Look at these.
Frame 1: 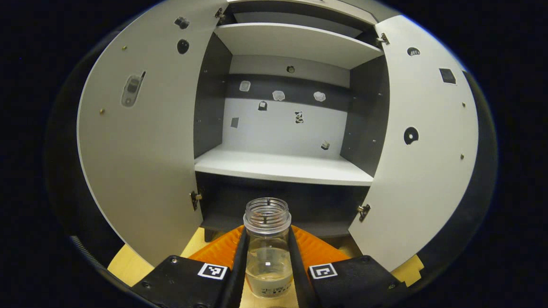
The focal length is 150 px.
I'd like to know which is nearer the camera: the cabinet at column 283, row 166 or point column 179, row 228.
point column 179, row 228
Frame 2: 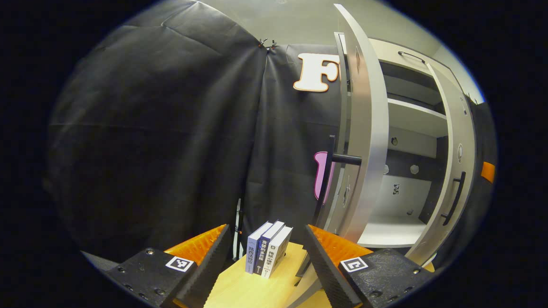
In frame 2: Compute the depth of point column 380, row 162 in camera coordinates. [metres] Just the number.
0.096
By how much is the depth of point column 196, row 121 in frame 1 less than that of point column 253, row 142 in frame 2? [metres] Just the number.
0.411
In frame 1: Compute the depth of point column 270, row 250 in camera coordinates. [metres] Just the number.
0.109
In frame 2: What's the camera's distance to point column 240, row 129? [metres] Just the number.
0.654
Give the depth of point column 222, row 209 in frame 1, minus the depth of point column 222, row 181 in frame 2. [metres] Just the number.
-0.147
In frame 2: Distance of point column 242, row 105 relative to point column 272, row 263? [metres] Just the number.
0.743
